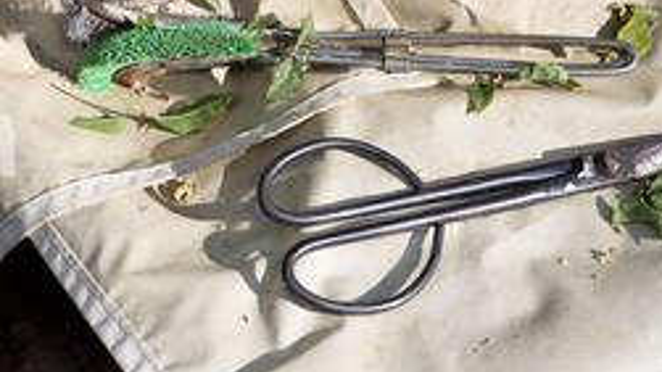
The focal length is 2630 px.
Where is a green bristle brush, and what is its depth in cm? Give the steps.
Position in the image: (265, 40)
Opposite edges: (69, 35), (634, 62)
Span in pixels = √((634 − 69)² + (62 − 35)²) = 566 px
True span ≈ 20.3 cm
Distance from the camera = focal length × true span / span in pixels = 2630 × 20.3 / 566 = 94.3 cm
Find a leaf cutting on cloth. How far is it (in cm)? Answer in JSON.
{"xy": [655, 201], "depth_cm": 90.7}
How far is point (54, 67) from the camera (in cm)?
96.8
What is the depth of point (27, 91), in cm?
95.4
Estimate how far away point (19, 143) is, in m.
0.93
